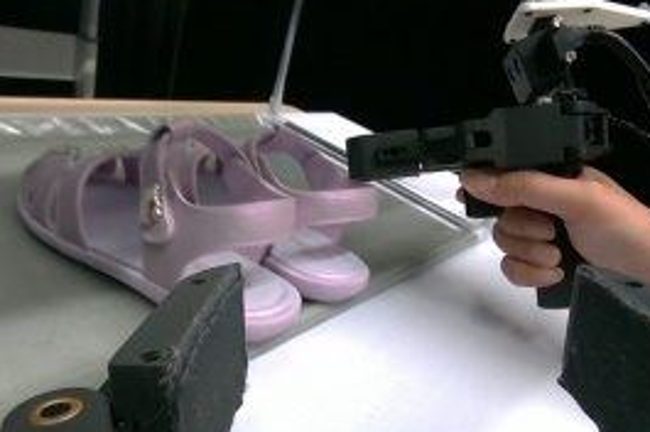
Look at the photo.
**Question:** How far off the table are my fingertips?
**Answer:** roughly 4.1 in

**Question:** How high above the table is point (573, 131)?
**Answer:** roughly 4.9 in

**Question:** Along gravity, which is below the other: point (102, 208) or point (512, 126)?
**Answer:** point (102, 208)

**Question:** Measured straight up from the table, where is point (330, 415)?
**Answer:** roughly 0.0 in

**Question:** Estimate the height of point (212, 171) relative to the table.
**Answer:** roughly 2.0 in

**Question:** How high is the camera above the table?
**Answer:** roughly 6.2 in

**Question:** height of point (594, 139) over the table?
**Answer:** roughly 4.9 in

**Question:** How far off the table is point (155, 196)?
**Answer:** roughly 2.3 in

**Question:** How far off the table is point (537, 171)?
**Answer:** roughly 3.9 in

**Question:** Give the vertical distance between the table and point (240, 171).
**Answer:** roughly 2.3 in

